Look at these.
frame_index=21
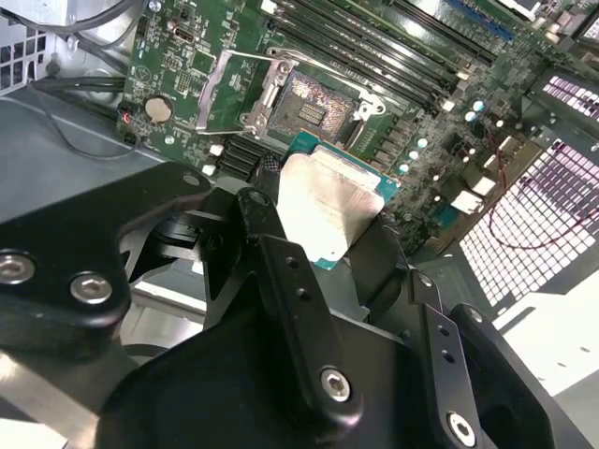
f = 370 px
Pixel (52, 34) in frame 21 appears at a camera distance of 11.1 inches.
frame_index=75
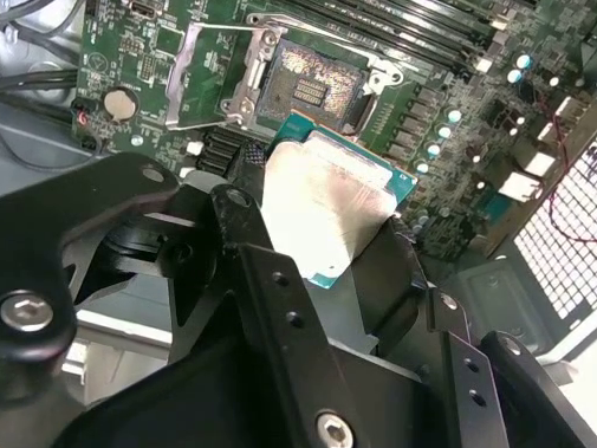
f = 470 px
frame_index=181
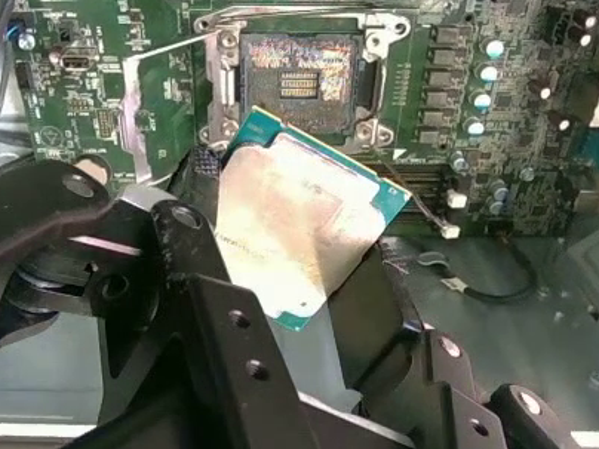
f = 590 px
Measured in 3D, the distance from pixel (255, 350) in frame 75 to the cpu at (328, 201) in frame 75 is 3.0 inches.
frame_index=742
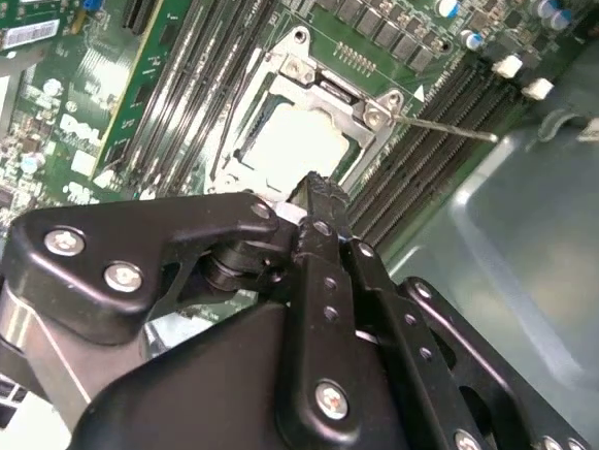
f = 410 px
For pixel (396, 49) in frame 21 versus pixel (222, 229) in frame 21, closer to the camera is pixel (222, 229) in frame 21.
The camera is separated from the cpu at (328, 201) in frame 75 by 5.6 inches.
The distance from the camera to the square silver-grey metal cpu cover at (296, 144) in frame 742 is 8.2 inches.
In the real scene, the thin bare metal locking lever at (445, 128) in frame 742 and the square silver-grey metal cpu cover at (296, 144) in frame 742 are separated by 3.0 inches, point to point.
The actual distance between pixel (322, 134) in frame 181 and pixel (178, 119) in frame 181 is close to 3.0 inches.
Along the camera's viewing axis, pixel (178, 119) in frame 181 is 12.1 inches out.
